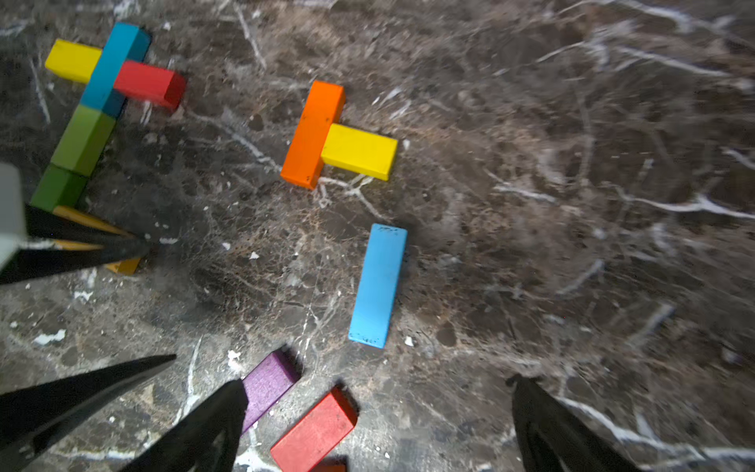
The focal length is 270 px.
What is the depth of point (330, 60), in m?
0.258
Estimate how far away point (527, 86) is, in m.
0.234
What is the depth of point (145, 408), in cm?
22.4
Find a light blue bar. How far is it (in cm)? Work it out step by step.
Location: (378, 286)
Opposite edges: (359, 282), (396, 289)
Apparent size = sqrt((396 - 359)^2 + (289 - 282)^2) = 38 px
True size ≈ 2.9 cm
Distance = focal length * true size / apparent size = 270 * 2.9 / 38 = 20.6 cm
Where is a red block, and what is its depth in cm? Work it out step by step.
Location: (315, 428)
Opposite edges: (300, 419), (331, 450)
Apparent size = sqrt((331 - 300)^2 + (450 - 419)^2) = 44 px
True size ≈ 3.0 cm
Distance = focal length * true size / apparent size = 270 * 3.0 / 44 = 18.4 cm
